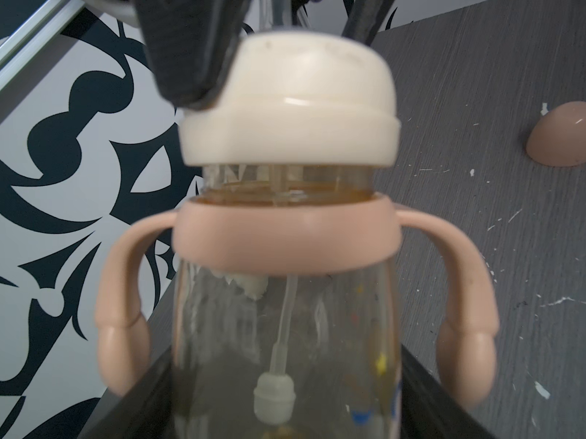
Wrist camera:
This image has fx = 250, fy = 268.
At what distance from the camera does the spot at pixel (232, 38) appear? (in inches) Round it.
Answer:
Approx. 2 inches.
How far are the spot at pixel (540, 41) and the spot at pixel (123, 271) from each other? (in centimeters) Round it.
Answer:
Approx. 59 centimeters.
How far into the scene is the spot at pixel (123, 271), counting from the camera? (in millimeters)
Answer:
Approx. 79 millimeters.
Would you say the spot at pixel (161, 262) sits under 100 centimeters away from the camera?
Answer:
Yes.
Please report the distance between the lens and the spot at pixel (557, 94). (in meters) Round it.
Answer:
Approx. 0.33 meters.
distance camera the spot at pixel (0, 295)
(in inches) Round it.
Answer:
Approx. 15 inches.
